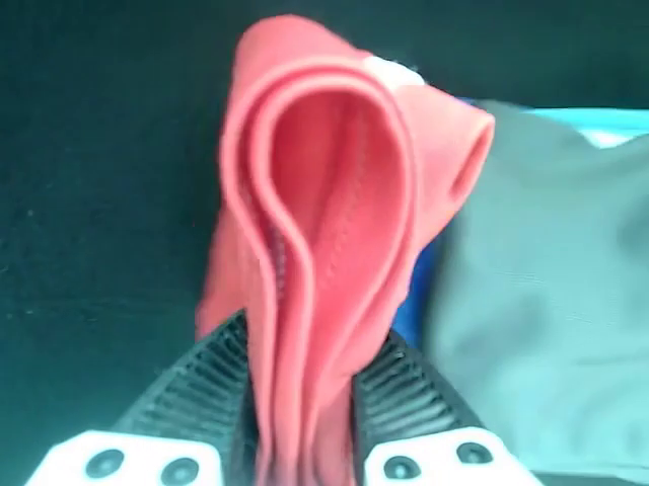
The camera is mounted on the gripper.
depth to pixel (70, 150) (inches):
9.8
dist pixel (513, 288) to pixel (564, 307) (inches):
0.9
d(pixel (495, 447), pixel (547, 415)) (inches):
5.4
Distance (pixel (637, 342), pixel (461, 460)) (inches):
6.8
